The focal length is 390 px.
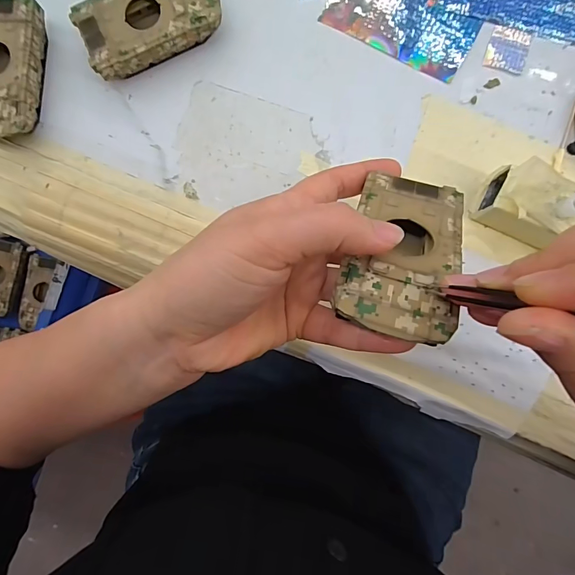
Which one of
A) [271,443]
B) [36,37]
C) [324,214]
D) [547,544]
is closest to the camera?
[324,214]

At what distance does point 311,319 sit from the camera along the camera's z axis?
0.608 feet

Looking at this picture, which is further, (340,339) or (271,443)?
(271,443)

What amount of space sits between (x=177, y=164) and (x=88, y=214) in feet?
0.24

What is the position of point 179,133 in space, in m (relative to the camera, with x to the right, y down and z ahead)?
(-0.080, -0.113, 0.282)

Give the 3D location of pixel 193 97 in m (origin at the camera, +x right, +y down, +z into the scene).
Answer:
(-0.069, -0.140, 0.283)

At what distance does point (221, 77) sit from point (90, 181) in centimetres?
12.1

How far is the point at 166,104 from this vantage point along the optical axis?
28.3 cm

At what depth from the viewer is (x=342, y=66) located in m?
0.28

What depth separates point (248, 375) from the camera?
45.1cm

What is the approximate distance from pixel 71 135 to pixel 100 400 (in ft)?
0.68

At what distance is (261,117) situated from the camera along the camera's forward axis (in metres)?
0.28

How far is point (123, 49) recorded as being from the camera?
0.857 feet

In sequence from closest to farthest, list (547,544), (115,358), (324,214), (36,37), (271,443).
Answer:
(324,214)
(115,358)
(36,37)
(271,443)
(547,544)

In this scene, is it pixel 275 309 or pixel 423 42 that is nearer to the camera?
pixel 275 309

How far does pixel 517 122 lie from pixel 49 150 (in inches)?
13.29

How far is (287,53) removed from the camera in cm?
28.3

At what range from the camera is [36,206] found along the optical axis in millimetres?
275

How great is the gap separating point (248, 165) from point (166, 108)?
2.95 inches

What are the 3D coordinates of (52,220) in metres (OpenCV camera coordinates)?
(-0.169, -0.048, 0.273)

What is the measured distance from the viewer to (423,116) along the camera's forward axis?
0.28 m

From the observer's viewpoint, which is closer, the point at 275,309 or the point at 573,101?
the point at 275,309

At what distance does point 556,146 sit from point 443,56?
101 mm
